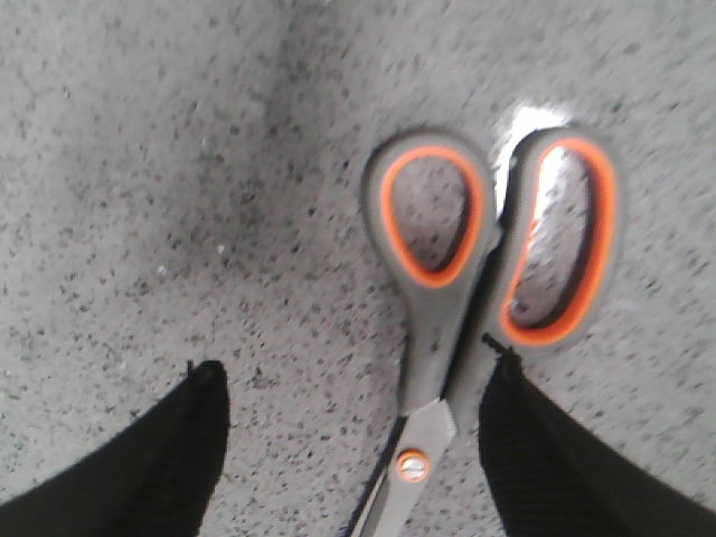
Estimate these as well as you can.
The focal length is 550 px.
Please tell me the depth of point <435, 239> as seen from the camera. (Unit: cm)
18.0 centimetres
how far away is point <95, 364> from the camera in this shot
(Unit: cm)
19.3 centimetres
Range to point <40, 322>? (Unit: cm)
19.2 centimetres
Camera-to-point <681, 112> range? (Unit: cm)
16.8 centimetres
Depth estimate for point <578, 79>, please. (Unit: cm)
16.9 centimetres
